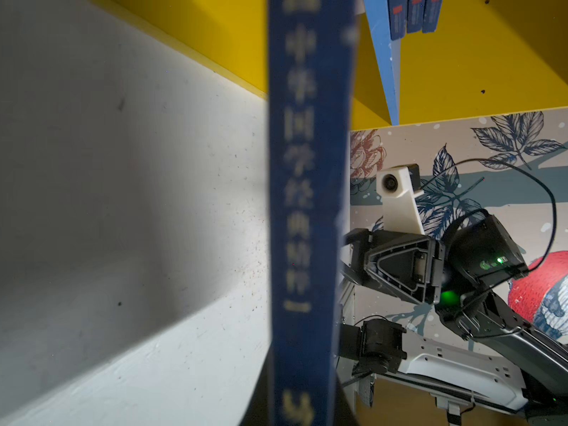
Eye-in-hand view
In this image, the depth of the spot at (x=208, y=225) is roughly 0.21 meters.
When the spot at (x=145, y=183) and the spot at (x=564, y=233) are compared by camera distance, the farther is the spot at (x=564, y=233).
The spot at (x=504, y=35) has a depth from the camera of 0.35 meters.
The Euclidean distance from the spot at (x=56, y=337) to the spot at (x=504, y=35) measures 0.60 meters.
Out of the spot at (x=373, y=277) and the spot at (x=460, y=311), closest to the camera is the spot at (x=373, y=277).
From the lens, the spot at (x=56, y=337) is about 0.12 meters away.
